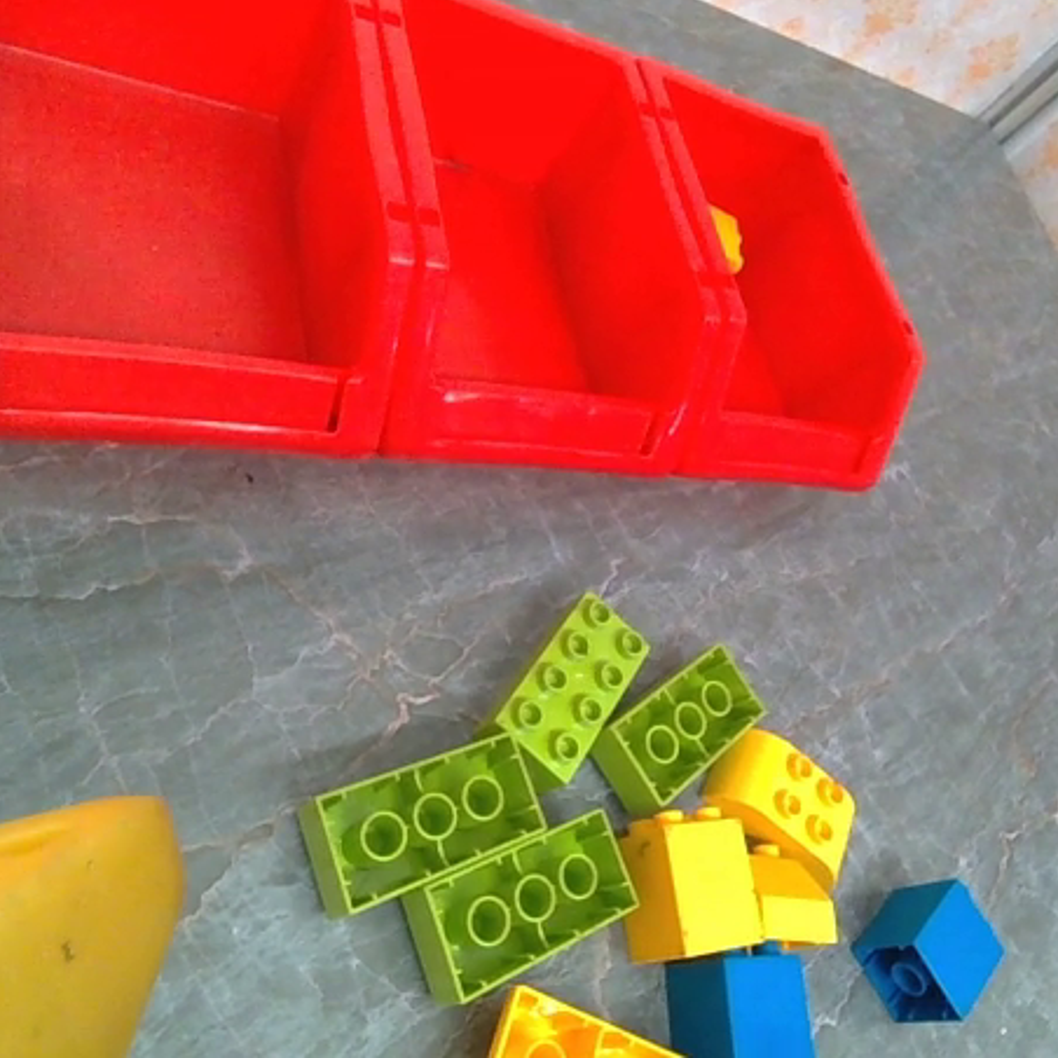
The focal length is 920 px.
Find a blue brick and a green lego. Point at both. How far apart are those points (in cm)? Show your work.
Blue brick: at (928, 951), depth ~ 32.4 cm
Green lego: at (516, 907), depth ~ 26.2 cm
Difference in the image plane ~ 14.6 cm
Depth difference = 32.4 - 26.2 = 6.2 cm
Distance = sqrt(difference in the image plane**2 + depth difference**2) = sqrt(14.6**2 + 6.2**2) = 15.9 cm
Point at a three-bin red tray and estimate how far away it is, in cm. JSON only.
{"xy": [260, 190], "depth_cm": 35.2}
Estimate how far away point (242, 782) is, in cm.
25.8
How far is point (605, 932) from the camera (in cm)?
29.5
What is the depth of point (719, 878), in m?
0.290
